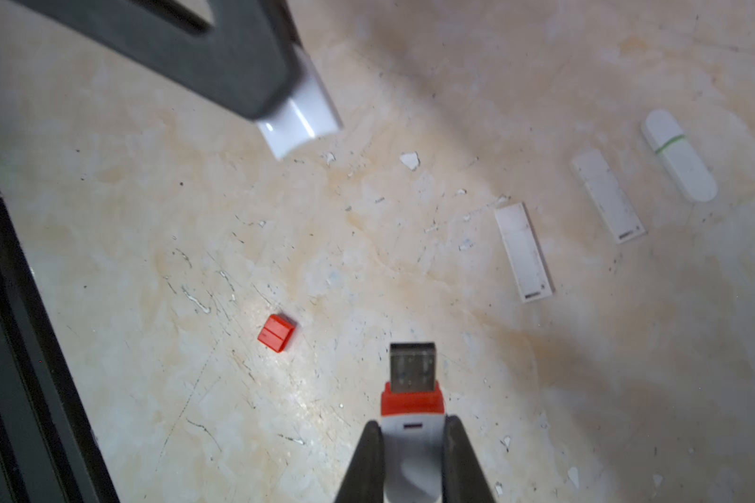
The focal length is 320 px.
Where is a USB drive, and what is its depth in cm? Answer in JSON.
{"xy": [411, 397], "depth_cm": 9.2}
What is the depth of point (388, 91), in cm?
22.3
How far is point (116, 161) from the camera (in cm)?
23.1
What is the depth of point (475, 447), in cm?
18.3
